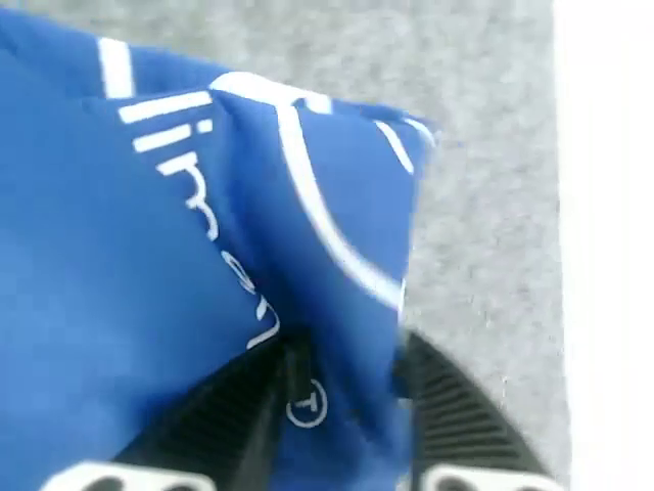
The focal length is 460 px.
* **distance camera to the point at (255, 421):** 0.091 m.
* **distance the point at (421, 422) to the point at (255, 421):** 0.032 m.
* **the point at (105, 47) camera range:** 0.096 m.
* **the point at (247, 336)/the point at (228, 476) farther from lens:** The point at (247, 336).
* **the point at (421, 422) distance to camera:** 0.087 m.
* **the point at (174, 49) camera depth:** 0.110 m.
